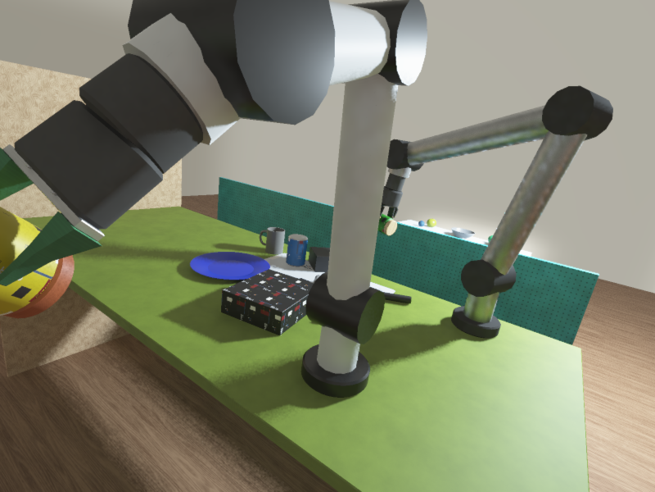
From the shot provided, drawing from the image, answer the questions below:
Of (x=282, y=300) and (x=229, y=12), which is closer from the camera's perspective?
(x=229, y=12)

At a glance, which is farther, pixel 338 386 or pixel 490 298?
pixel 490 298

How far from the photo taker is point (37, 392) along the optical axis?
149.3 cm

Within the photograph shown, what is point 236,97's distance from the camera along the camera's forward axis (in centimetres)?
24.3

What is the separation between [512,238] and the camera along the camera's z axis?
3.000 feet

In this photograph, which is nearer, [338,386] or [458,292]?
[338,386]

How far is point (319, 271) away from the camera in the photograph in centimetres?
131.1

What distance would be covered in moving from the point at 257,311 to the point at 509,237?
67.9cm

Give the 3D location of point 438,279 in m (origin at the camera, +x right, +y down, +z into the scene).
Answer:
(0.481, 0.144, 1.518)

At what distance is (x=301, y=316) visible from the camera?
0.951 m

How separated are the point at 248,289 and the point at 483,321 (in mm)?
671

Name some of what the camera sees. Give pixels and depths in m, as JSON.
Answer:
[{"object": "can", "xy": [296, 250], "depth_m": 1.310}, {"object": "box", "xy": [268, 301], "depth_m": 0.885}, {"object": "mug", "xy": [273, 240], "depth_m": 1.419}, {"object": "plate", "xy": [229, 265], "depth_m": 1.245}]

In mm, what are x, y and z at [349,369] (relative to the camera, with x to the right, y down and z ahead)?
(43, 247, 702)

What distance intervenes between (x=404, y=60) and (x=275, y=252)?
3.381ft

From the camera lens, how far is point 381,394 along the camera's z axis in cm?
70.9

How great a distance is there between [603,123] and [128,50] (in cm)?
94.9

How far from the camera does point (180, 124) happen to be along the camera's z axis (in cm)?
24.1

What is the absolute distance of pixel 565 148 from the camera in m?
0.808
